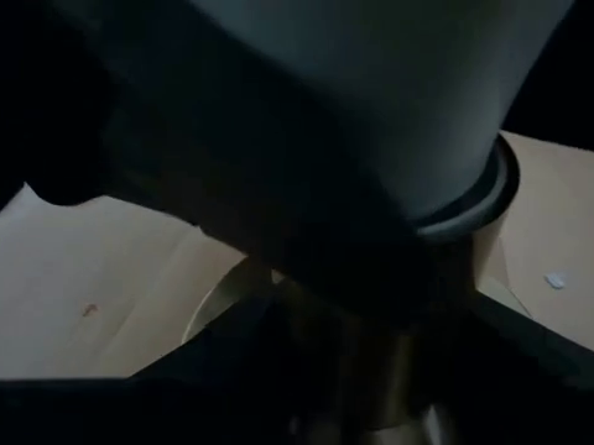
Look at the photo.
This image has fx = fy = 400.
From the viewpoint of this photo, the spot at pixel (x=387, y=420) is 91 millimeters away.
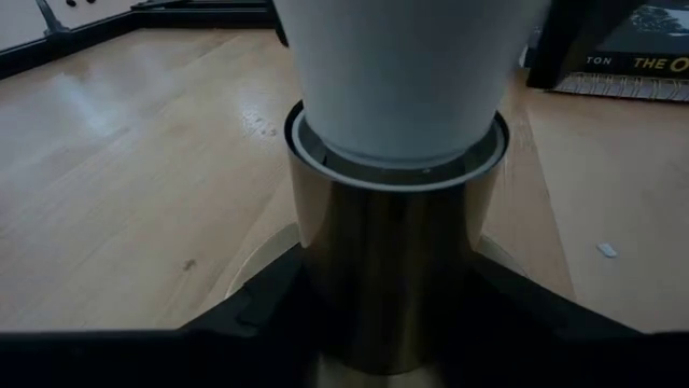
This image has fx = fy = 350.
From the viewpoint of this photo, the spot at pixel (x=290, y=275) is 80 millimeters away.
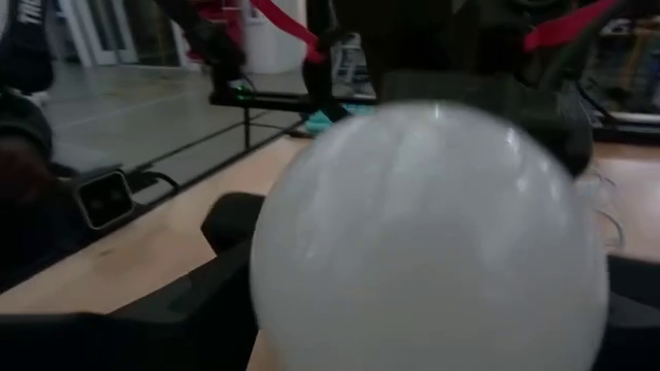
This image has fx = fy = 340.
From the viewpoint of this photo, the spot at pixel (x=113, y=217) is 306 millimeters away.
